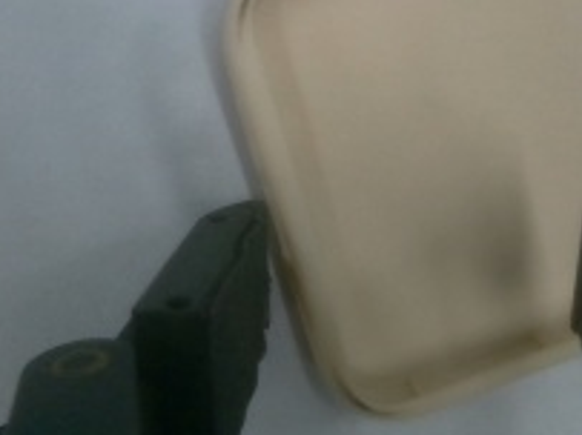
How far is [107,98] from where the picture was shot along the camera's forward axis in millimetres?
103

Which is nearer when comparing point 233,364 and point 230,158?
point 233,364

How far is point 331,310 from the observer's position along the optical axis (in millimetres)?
115

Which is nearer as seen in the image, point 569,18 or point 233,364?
point 233,364

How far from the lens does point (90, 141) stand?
0.105 metres

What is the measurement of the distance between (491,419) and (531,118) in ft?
0.205

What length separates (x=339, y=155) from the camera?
4.29 inches

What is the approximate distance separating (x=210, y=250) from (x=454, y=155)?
5.4cm

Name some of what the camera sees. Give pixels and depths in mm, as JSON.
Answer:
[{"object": "case", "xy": [563, 104], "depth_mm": 111}]

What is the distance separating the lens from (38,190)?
0.106m

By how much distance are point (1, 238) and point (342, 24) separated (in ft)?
0.216

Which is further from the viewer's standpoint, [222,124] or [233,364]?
[222,124]

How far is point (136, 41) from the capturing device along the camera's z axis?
0.101 meters

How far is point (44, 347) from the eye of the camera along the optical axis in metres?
0.112

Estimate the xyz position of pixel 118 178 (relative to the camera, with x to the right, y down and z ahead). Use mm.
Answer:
(-28, -6, 106)

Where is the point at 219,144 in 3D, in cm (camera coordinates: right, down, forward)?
(-1.2, -1.2, 10.7)

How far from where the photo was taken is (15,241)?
0.352ft
